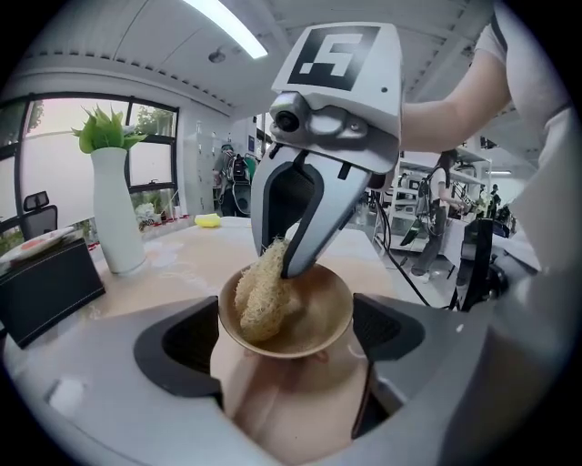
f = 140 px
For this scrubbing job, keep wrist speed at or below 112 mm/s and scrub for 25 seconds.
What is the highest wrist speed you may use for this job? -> 112 mm/s
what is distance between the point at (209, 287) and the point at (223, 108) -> 3.842m
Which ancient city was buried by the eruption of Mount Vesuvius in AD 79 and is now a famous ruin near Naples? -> Pompeii was buried by that eruption.
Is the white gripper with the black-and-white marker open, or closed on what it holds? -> Closed
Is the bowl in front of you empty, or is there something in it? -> It isn't empty; a pale, rough-textured sponge is in it.
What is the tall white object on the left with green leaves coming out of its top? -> It is a vase.
